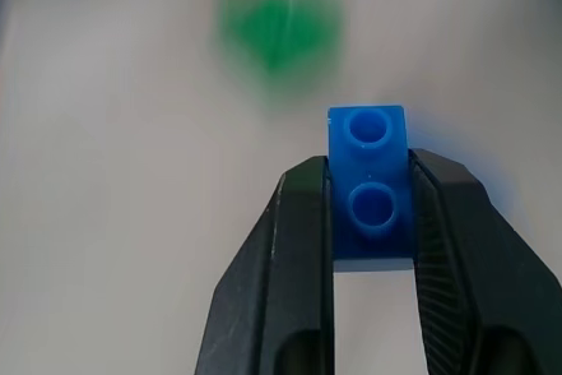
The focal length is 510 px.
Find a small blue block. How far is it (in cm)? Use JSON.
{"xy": [371, 195], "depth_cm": 9.1}
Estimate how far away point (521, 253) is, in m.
0.066
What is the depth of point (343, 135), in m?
0.100
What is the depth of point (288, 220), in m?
0.072
